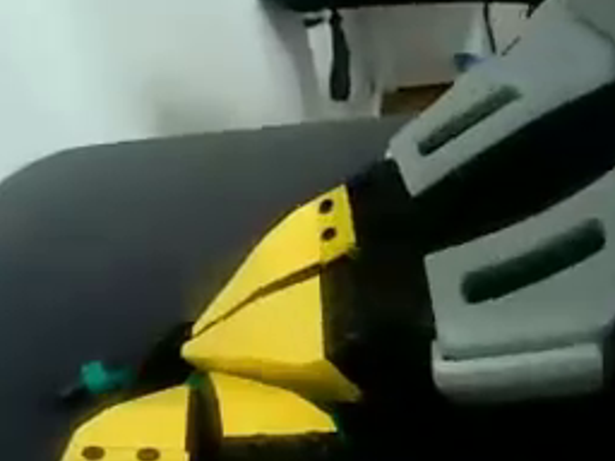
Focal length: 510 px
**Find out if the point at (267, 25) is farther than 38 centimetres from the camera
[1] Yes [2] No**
[1] Yes

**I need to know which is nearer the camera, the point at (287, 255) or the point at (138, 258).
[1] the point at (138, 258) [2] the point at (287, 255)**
[2] the point at (287, 255)

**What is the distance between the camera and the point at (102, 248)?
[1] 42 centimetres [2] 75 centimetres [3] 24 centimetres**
[3] 24 centimetres

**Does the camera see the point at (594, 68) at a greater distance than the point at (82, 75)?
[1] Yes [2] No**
[2] No

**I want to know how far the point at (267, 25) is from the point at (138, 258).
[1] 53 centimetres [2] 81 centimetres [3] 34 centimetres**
[2] 81 centimetres

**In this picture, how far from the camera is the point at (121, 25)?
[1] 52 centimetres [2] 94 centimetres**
[1] 52 centimetres

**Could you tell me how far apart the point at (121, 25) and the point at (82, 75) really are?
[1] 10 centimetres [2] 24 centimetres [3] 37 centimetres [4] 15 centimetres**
[1] 10 centimetres

